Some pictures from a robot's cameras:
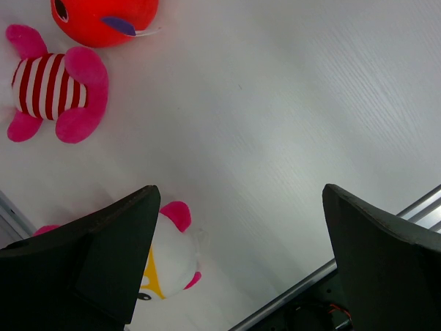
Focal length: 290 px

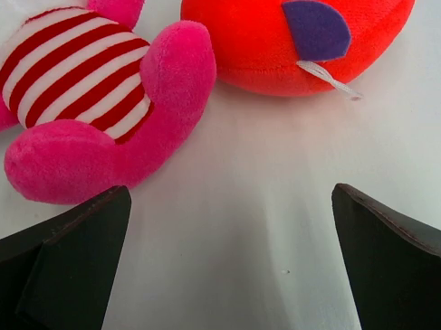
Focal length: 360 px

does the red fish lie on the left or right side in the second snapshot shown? Right
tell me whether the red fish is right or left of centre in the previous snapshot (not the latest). Left
